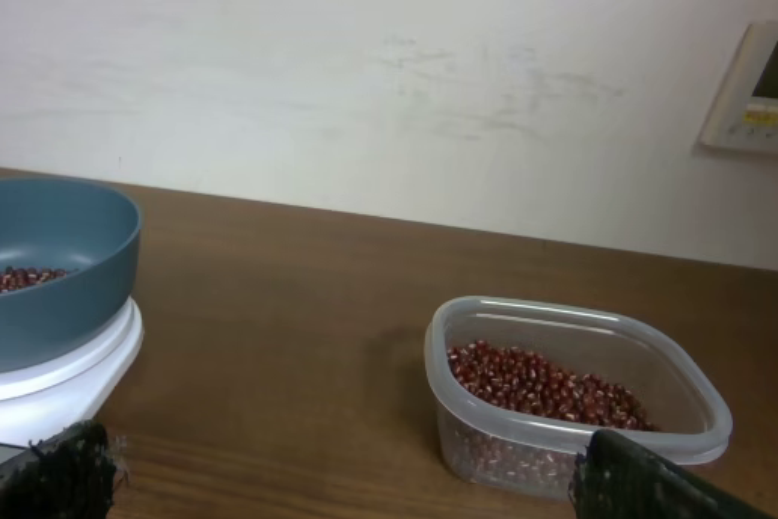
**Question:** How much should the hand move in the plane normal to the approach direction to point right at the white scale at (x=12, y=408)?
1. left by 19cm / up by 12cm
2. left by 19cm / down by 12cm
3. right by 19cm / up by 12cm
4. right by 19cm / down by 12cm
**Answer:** 2. left by 19cm / down by 12cm

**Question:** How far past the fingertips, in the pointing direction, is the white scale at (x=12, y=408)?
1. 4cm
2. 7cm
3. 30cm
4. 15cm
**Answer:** 4. 15cm

